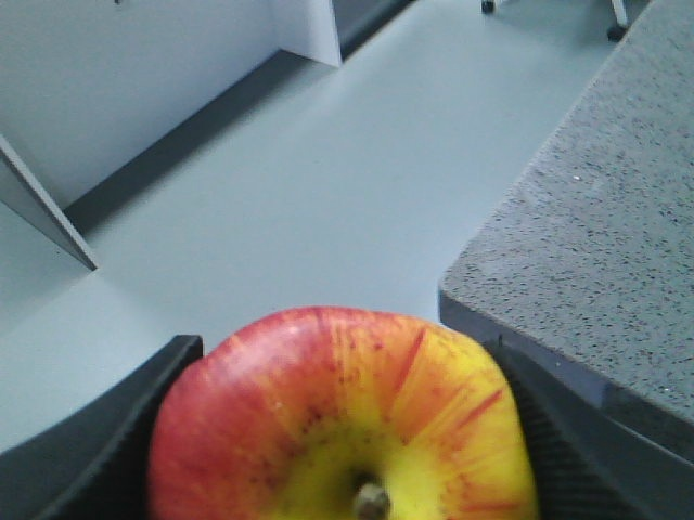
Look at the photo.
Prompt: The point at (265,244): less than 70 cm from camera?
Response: No

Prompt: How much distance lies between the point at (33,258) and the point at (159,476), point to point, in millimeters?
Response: 1781 mm

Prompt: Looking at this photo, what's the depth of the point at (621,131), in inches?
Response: 16.5 in

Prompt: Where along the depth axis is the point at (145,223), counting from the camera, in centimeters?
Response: 164.7 cm

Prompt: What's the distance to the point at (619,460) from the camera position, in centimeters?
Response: 7.2 cm

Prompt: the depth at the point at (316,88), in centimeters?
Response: 200.4 cm

